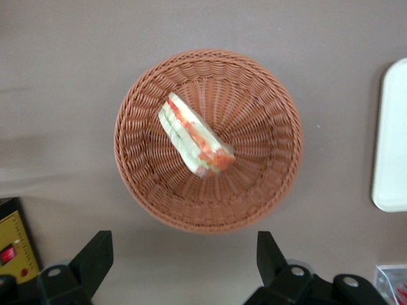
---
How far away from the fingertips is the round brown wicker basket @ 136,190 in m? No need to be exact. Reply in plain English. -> Straight-line range from the fingertips to the round brown wicker basket @ 136,190: 0.26 m.
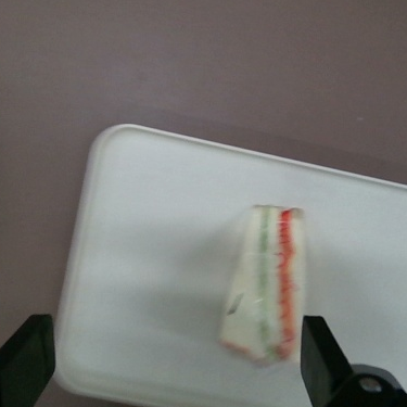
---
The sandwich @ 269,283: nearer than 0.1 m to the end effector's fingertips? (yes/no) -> no
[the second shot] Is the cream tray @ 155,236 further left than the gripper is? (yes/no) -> yes
